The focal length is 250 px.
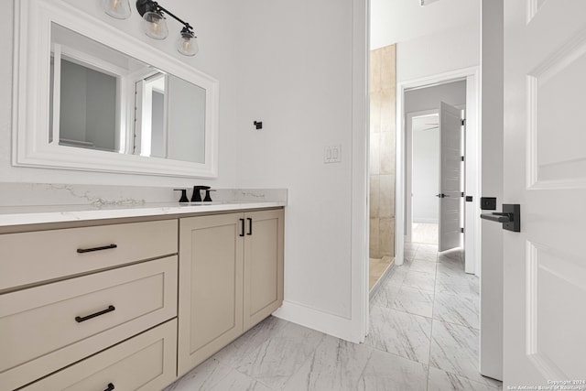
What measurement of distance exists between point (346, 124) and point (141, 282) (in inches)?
57.0

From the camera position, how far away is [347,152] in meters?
1.67

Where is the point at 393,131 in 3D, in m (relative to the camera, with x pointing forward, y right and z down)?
(3.27, 1.32, -0.84)

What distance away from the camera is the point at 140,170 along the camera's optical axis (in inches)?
59.4

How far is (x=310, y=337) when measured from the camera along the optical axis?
5.43ft

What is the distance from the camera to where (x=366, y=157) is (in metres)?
1.65

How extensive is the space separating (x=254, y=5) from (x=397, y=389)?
2.84m

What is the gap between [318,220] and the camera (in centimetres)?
178

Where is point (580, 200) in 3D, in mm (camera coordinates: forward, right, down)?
(421, 487, 8)

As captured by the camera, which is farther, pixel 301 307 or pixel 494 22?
pixel 301 307

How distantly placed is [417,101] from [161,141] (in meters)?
4.73

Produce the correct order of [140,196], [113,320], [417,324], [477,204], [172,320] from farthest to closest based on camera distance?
[477,204] > [417,324] > [140,196] > [172,320] > [113,320]

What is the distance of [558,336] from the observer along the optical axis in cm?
48

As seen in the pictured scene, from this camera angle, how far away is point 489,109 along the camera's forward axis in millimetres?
1262

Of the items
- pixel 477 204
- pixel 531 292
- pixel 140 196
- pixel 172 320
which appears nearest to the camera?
pixel 531 292

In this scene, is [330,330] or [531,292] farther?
[330,330]

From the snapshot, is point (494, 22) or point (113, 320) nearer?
point (113, 320)

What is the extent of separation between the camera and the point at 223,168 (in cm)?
209

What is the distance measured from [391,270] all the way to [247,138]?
2.31 meters

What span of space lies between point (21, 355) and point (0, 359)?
1.7 inches

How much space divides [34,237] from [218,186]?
1.30m

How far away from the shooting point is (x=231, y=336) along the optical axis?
145cm

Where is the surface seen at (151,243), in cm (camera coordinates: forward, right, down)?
(107, -61, 20)
